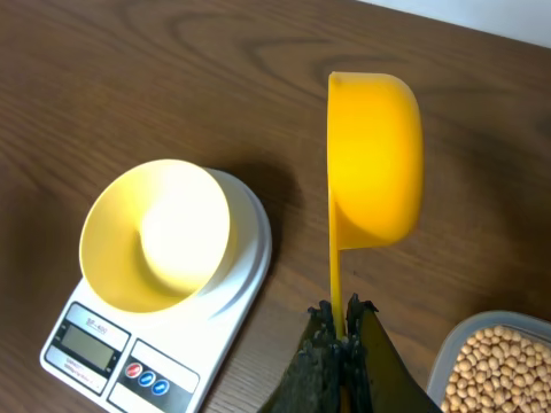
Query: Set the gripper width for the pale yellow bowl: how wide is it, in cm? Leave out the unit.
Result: 11.8
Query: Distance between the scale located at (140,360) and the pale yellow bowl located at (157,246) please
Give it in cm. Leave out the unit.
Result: 9.6
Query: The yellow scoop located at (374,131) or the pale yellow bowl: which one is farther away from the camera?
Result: pale yellow bowl
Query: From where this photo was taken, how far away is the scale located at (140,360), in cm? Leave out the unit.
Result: 30.8
